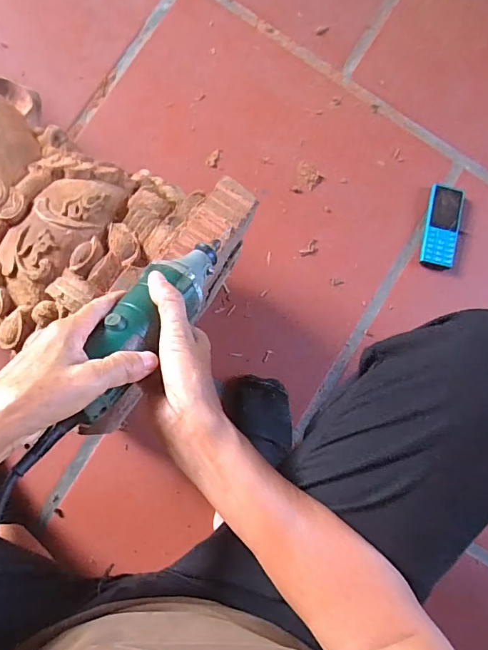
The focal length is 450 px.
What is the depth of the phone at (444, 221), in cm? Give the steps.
Edge pixels: (449, 186), (435, 268)
Real size across the line of sight ≈ 12.9 cm
Size in the image = √((449 - 435)² + (268 - 186)²) = 83 px
Distance from the camera = focal length × real size / size in the image = 450 × 12.9 / 83 = 69.9 cm
